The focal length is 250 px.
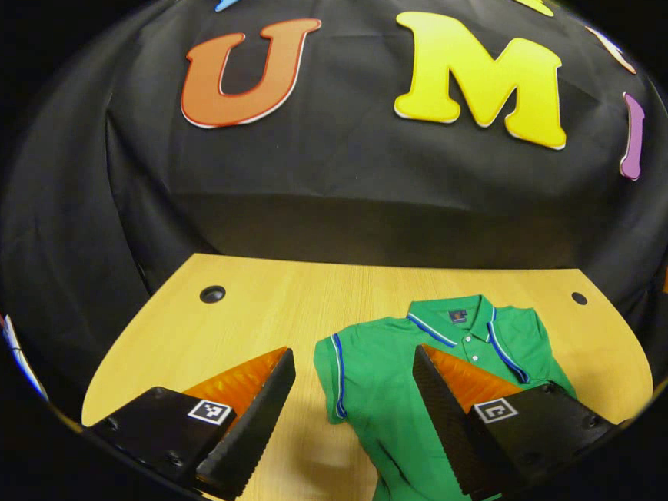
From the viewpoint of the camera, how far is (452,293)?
0.44 metres

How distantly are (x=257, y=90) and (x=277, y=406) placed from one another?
1.615 ft

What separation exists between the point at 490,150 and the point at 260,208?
17.18 inches

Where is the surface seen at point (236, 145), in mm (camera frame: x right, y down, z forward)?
(-185, -218, 392)

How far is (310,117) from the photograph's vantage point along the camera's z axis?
354mm

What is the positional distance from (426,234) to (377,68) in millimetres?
360

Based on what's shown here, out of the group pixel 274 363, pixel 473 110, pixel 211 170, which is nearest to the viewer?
pixel 274 363

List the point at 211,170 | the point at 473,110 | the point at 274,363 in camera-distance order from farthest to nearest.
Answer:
the point at 211,170, the point at 473,110, the point at 274,363

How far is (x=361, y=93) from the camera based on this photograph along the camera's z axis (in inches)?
12.66

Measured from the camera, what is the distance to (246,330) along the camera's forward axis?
1.185 feet

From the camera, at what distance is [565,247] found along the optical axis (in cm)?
40.5

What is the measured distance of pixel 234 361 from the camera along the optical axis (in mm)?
305

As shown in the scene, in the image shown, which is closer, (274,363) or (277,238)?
(274,363)

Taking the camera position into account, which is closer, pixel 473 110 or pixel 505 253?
pixel 473 110

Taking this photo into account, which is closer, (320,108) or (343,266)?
(320,108)

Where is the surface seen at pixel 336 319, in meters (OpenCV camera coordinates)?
(0.002, 0.128, 0.389)

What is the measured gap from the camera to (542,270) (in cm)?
46.7

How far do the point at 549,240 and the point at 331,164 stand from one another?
524mm

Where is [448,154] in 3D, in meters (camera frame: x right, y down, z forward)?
(0.186, -0.183, 0.346)

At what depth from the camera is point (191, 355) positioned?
30.1cm

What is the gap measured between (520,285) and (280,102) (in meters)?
0.65

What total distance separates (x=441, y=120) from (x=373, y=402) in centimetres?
47.7

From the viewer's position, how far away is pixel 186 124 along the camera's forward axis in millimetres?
373
